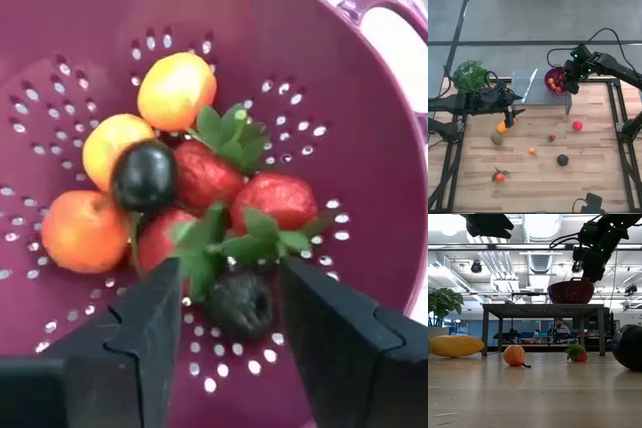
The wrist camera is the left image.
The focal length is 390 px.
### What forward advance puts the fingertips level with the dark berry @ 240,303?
12 millimeters

